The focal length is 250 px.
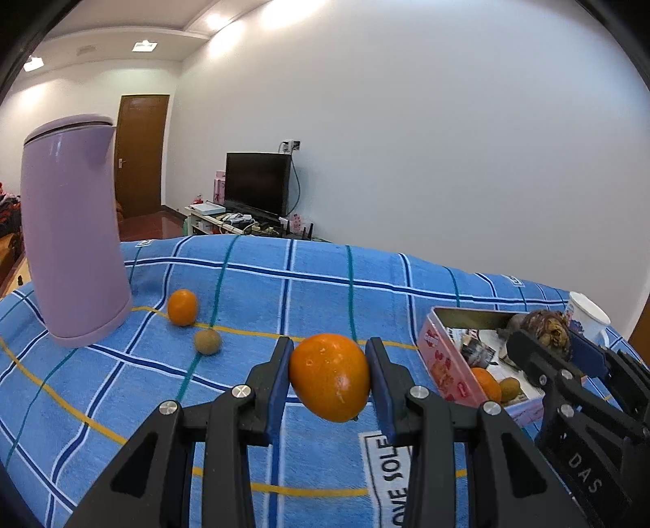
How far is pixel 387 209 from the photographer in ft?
4.478

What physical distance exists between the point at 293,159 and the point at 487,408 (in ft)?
6.178

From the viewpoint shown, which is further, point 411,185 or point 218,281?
point 411,185

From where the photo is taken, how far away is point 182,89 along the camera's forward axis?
2539 mm

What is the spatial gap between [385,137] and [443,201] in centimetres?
49.2

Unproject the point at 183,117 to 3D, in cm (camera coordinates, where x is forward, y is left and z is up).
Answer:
(262.4, 210.8, 236.6)

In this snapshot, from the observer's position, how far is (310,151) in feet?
5.129

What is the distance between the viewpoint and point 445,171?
1103 millimetres

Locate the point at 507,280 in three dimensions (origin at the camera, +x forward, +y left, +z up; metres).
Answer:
(0.350, -0.311, -0.001)

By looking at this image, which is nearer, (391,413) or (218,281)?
(391,413)

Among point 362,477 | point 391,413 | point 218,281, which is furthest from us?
point 218,281

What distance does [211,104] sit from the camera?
2143 millimetres

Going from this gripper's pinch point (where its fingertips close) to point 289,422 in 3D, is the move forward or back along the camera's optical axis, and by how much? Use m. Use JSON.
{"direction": "forward", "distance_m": 0.033}

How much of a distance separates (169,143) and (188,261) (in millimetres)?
4281

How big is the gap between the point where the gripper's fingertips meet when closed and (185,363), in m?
0.144

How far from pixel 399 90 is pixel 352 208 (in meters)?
0.806

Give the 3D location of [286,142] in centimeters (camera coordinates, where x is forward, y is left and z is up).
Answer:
(163.1, 30.1, 101.6)

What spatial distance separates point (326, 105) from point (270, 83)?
70.7cm

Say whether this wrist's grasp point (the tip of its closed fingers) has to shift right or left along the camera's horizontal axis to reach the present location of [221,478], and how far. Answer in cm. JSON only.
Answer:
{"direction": "left", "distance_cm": 2.5}

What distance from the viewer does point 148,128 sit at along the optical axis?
271.3 centimetres

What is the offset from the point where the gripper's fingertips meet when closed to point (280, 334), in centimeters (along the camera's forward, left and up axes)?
(12.5, 4.9, -2.3)

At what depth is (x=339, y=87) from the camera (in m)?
1.283

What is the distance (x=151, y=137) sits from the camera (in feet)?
9.340

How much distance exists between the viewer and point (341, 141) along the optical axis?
140.8 cm

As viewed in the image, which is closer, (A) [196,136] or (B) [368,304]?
(B) [368,304]

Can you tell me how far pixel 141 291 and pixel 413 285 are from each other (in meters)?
0.363

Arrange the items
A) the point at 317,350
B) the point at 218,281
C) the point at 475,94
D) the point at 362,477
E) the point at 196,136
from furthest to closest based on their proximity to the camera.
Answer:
1. the point at 196,136
2. the point at 475,94
3. the point at 218,281
4. the point at 362,477
5. the point at 317,350
